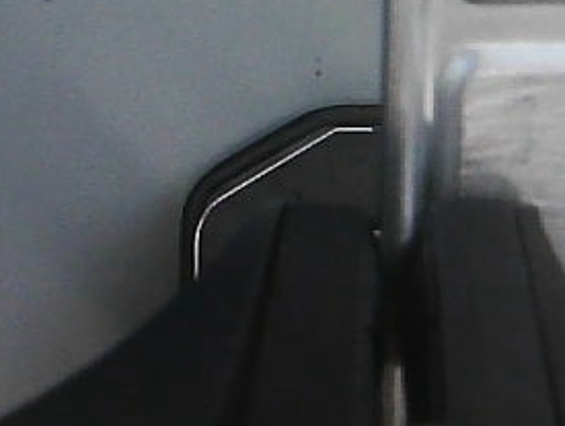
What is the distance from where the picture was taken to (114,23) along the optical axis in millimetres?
954

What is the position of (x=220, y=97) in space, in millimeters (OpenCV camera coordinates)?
(-59, -109, 972)

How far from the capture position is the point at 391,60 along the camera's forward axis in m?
0.11

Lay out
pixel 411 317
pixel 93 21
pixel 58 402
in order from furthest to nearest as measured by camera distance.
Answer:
pixel 93 21 → pixel 411 317 → pixel 58 402

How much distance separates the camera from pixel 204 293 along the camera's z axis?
9.3 centimetres

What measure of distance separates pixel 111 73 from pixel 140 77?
0.03 m

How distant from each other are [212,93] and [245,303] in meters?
0.89

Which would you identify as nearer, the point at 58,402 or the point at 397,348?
the point at 58,402

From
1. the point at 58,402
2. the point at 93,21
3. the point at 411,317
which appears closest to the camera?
the point at 58,402

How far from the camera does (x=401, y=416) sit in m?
0.10

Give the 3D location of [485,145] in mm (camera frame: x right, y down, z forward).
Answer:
(23, -7, 114)

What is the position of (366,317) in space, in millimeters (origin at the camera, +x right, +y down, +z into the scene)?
(7, 9, 89)

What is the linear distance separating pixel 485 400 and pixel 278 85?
0.90 m

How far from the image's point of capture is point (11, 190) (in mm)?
999

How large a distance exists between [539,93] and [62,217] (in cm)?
92.0

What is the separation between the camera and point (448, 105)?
4.33 inches

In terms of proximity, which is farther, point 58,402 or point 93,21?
point 93,21

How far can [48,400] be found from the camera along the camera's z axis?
0.08m

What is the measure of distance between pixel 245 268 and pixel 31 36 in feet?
2.98

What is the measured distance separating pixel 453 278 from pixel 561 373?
14mm

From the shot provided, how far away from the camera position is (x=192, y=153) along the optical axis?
98.7cm

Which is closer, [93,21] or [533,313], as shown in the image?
[533,313]

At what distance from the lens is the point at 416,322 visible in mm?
99
